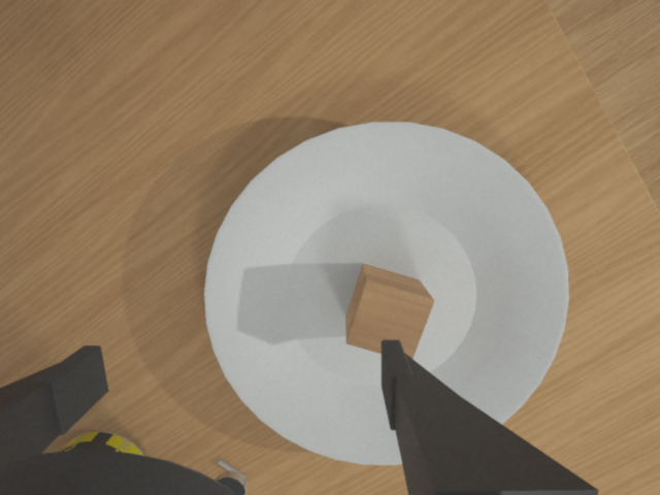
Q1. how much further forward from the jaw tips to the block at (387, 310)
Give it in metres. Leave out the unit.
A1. 0.066

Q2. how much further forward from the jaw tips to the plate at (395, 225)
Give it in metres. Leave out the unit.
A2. 0.104

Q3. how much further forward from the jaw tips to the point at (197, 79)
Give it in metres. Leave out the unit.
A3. 0.110

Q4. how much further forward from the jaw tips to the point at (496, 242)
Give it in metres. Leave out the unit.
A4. 0.096

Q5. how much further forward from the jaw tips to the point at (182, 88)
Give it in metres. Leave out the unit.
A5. 0.110

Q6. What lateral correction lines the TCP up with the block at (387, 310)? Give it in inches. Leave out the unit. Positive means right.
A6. +2.3

